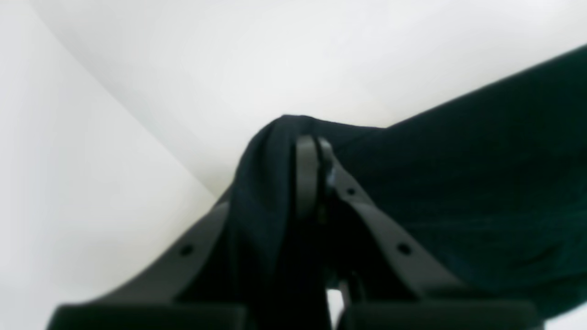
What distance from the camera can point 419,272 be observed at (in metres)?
0.060

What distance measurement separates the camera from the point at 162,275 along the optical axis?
6.0 cm

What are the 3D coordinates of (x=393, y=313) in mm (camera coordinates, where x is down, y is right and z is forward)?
(25, 16, 42)

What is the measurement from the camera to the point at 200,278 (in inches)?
2.44

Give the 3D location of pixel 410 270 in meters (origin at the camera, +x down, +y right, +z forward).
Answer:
(0.025, 0.027, 0.060)

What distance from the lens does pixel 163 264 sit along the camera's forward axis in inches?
2.52

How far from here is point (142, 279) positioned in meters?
0.059

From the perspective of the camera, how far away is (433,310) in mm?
42

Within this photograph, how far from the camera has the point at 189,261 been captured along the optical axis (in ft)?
0.213

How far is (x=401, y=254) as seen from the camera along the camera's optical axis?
0.066m

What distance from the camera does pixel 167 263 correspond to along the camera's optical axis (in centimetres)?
6.4
